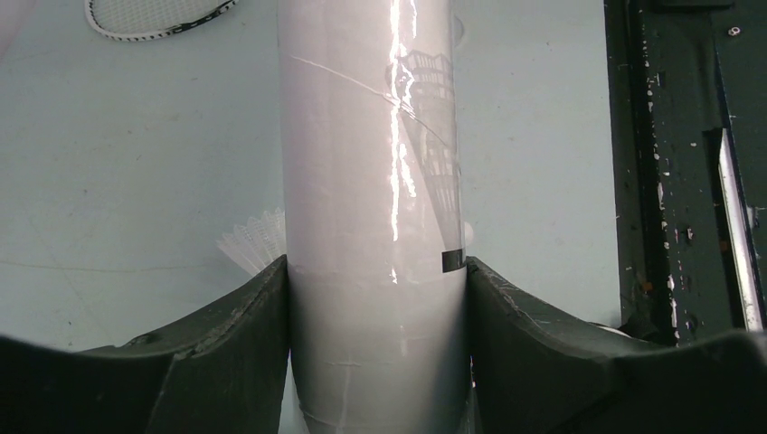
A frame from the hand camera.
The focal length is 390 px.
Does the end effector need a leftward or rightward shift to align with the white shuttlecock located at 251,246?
left
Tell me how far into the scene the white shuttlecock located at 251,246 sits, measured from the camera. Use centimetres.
30.3 centimetres
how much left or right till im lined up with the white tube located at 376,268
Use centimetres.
left 0.1 centimetres
